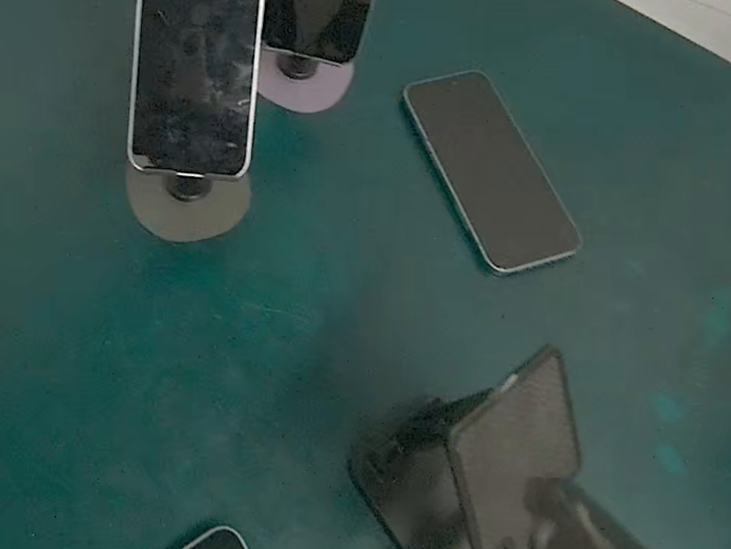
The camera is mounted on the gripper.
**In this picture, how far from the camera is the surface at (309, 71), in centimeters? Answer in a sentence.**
The surface at (309, 71) appears at a camera distance of 51.6 centimeters.

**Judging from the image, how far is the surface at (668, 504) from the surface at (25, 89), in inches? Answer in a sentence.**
The distance of the surface at (668, 504) from the surface at (25, 89) is about 18.2 inches.

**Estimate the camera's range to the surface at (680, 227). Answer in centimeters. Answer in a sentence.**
In camera coordinates, the surface at (680, 227) has a depth of 54.5 centimeters.

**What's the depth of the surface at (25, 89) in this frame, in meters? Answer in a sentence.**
From the viewpoint of this photo, the surface at (25, 89) is 0.454 meters away.

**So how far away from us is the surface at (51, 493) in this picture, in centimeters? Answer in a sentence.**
The depth of the surface at (51, 493) is 36.7 centimeters.

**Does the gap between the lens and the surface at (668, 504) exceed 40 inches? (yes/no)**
No

